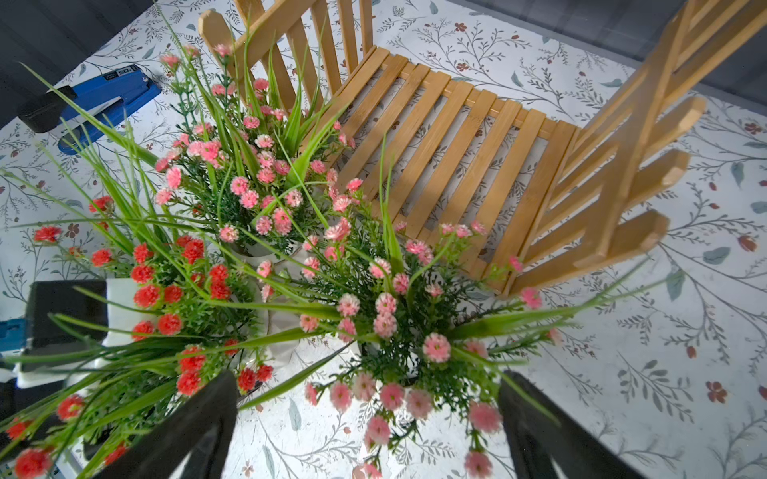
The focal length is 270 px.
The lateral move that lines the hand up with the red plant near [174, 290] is 11.4 cm left.
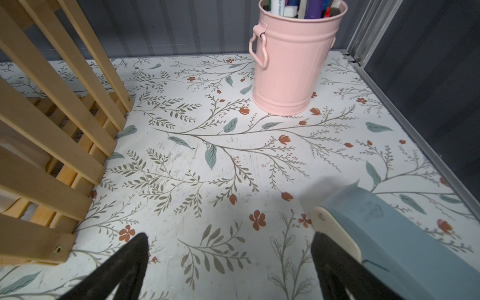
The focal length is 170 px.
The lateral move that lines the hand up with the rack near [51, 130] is 15.7 cm left.
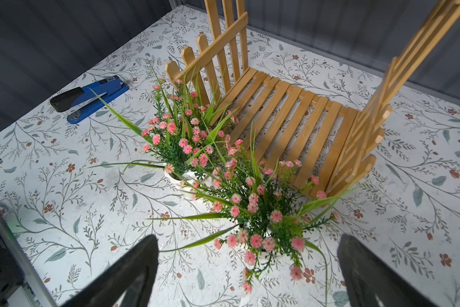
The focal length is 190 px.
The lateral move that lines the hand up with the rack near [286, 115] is 7.2 cm right.
